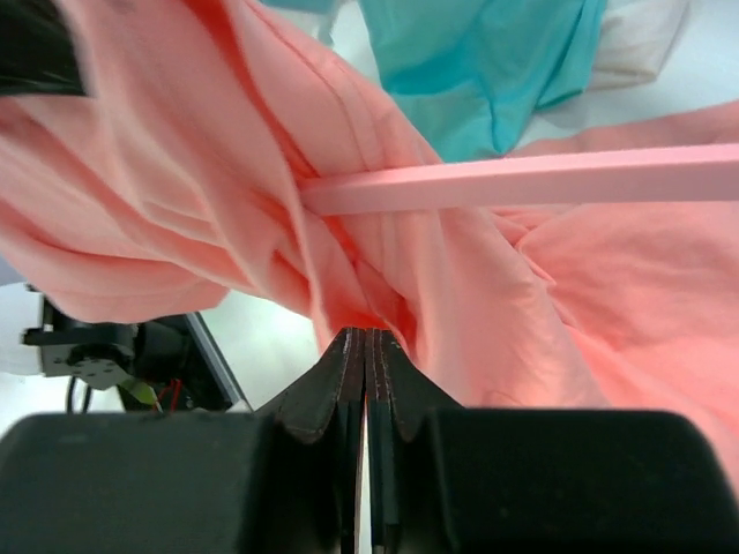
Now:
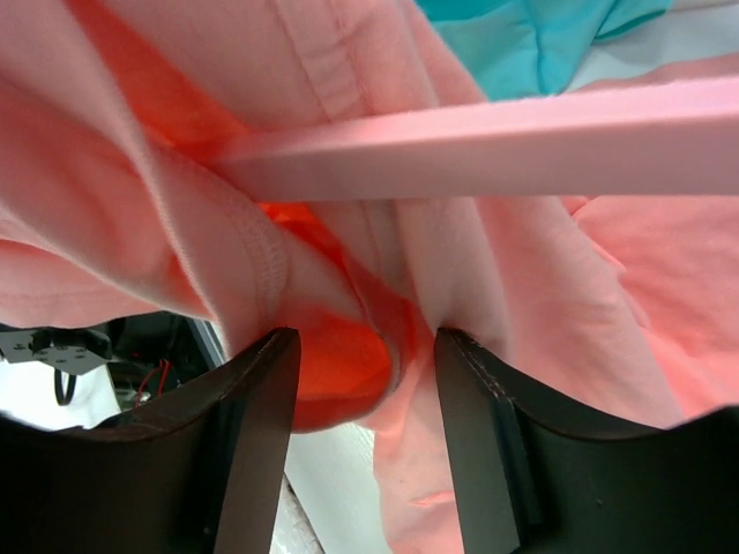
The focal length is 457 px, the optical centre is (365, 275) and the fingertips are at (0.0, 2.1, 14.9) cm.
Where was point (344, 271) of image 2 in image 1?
[357, 272]
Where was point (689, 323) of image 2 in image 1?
[612, 324]
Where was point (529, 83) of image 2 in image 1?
[486, 142]
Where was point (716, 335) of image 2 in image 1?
[631, 332]
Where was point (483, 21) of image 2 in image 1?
[448, 95]
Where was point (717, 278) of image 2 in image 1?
[626, 287]
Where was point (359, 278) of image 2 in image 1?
[367, 277]
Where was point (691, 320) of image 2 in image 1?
[612, 321]
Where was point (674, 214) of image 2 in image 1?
[591, 238]
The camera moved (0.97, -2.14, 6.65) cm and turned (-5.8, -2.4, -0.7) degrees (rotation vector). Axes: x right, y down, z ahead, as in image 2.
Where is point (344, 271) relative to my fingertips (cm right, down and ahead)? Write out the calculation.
In image 1: (357, 272)
Lens distortion: small
With the camera's turn undone = (357, 272) rotated by (5.8, 2.4, 0.7) degrees = (376, 226)
Shift in y = 226 - 271 = -45 px
Pixels from centre = 226 - 275 = -49 px
Depth = (focal length * move down - pixels from centre * move ahead) / shift = (457 * (-2.14) - (-49) * 6.65) / (-45) = (-977.98 - (-325.85)) / (-45) = -652.13 / (-45) = 14.5 cm
Right of the camera = (x - centre x) * depth / focal length = (344 - 365) * 14.5 / 457 = -0.7 cm
Down from the camera = (y - centre y) * depth / focal length = (271 - 275) * 14.5 / 457 = -0.1 cm
From the fingertips = (right, down, depth) - fingertips = (-0.7, -0.1, 14.5) - (0.0, 2.1, 14.9) = (-0.7, -2.2, -0.4) cm
Would closing now pinch that exact spot? maybe
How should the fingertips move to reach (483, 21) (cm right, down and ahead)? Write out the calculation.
In image 1: (448, 95)
Lens distortion: small, but the parallax is too slight for a reliable depth
Depth ≈ 30.9 cm
Right of the camera ≈ 8.1 cm
Down from the camera ≈ -17.4 cm
From the fingertips = (right, down, depth) - fingertips = (8.1, -17.4, 30.9) - (0.0, 2.1, 14.9) = (8.1, -19.5, 16.0) cm
Would closing now pinch that exact spot? no
